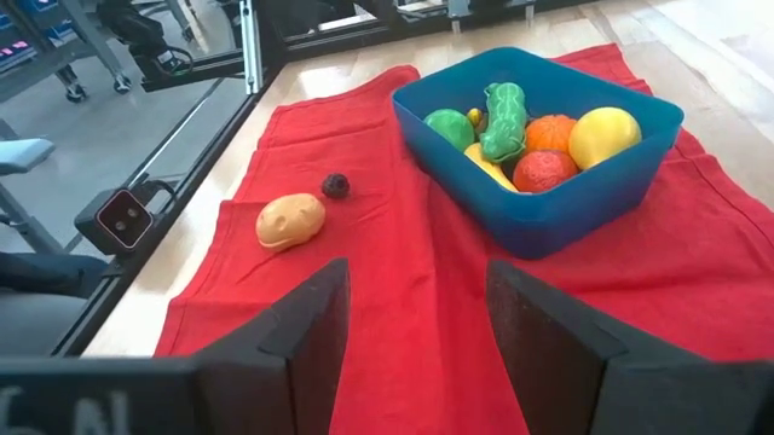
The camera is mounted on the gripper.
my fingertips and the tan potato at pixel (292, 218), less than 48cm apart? Yes.
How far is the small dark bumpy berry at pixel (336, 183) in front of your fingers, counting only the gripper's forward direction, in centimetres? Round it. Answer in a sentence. In the pointing direction, the distance still to close between the jaws and the small dark bumpy berry at pixel (336, 183) is 25cm.
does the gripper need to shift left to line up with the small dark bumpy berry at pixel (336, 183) Yes.
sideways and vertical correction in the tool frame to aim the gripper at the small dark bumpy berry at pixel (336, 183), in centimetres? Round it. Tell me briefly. The gripper should go 5cm to the left and 4cm down.
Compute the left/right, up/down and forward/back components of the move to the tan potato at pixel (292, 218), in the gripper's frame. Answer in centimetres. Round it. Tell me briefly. You'd move 8cm to the left, 5cm down and 19cm forward.
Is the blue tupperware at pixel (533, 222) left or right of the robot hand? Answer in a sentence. Aligning the TCP with the blue tupperware at pixel (533, 222) requires a shift to the right.
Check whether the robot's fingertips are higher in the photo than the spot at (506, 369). Yes.
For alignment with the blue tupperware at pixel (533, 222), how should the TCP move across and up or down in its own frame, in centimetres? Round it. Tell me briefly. It's 8cm to the right and 3cm down.
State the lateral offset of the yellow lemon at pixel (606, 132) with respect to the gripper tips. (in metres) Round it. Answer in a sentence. Lining my fingers up with the yellow lemon at pixel (606, 132) takes a sideways move of 0.13m to the right.
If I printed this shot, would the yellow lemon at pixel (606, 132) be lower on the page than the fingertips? No.
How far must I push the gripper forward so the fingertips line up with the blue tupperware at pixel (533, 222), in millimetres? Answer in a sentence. Projected onto the approach axis, the distance from the fingertips to the blue tupperware at pixel (533, 222) comes to 118mm.
